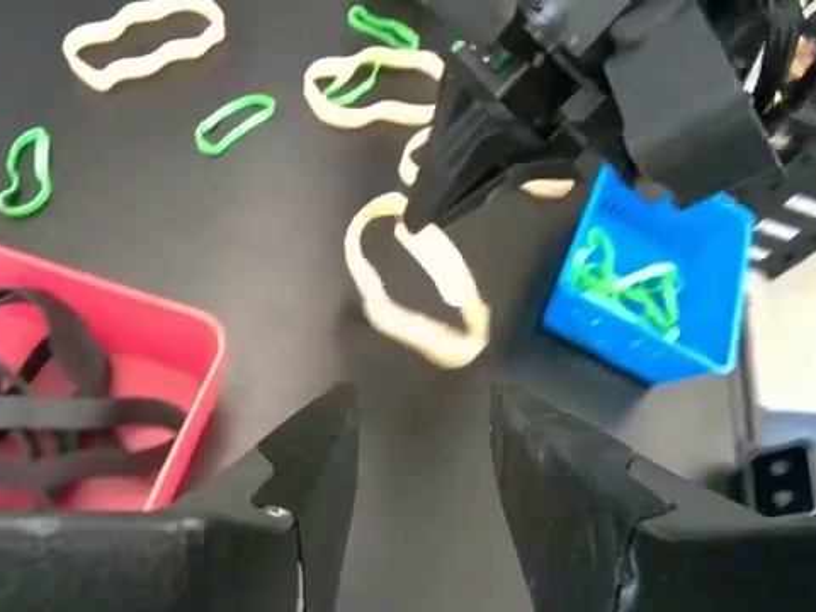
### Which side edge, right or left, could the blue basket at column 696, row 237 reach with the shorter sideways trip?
right

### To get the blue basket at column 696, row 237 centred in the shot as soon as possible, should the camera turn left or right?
right

